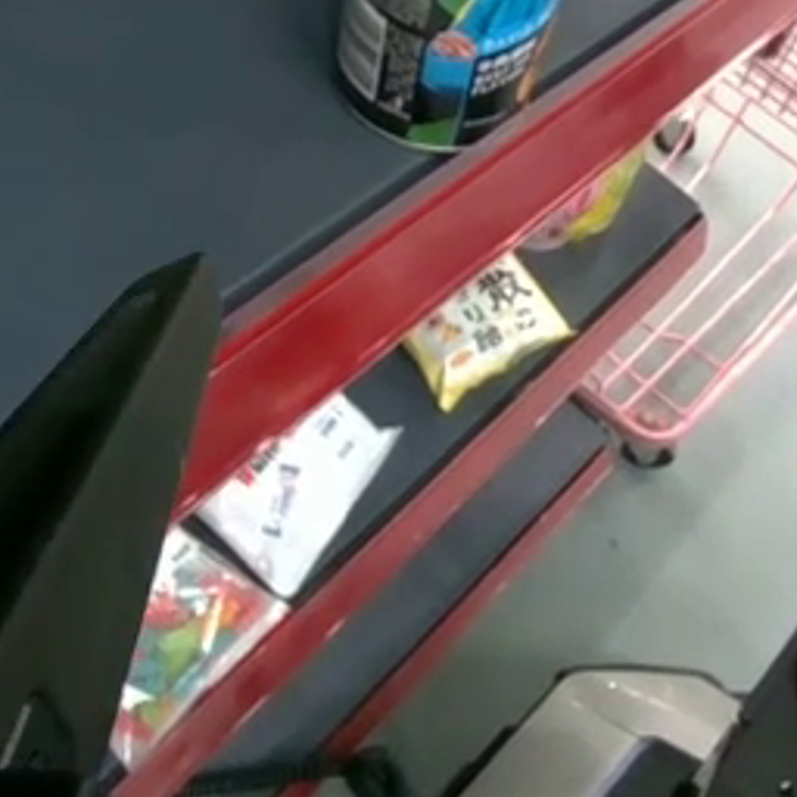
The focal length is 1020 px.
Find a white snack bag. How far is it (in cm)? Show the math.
Location: (278, 509)
Endpoints: (239, 557), (371, 425)
Size in pixels = √((371 - 239)² + (557 - 425)²) = 187 px
Physical size ≈ 12.4 cm
Depth = focal length × physical size / size in pixels = 1020 × 12.4 / 187 = 67.6 cm
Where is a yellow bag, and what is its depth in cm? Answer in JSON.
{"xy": [499, 322], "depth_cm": 78.1}
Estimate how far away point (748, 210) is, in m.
1.629
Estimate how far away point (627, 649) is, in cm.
125.9
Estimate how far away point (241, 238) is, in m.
0.292
